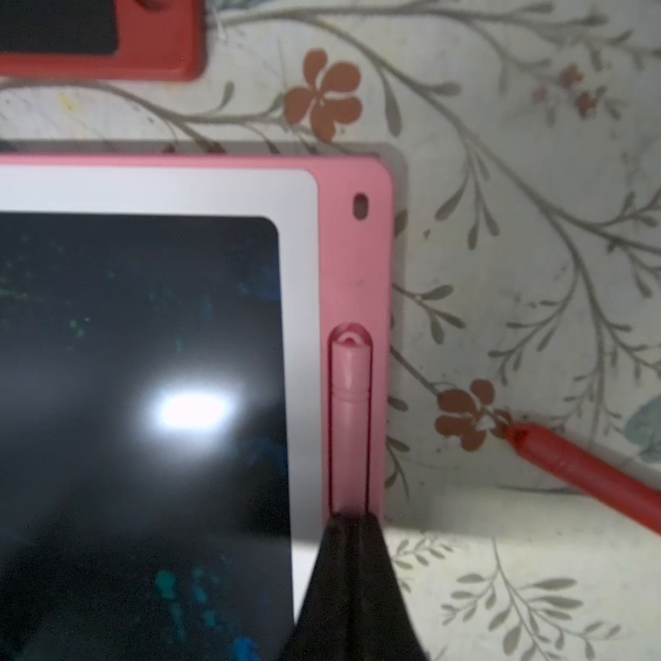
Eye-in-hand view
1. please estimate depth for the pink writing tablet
7.6 cm.
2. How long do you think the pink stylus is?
4.6 cm.
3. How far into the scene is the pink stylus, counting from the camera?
8.7 cm.
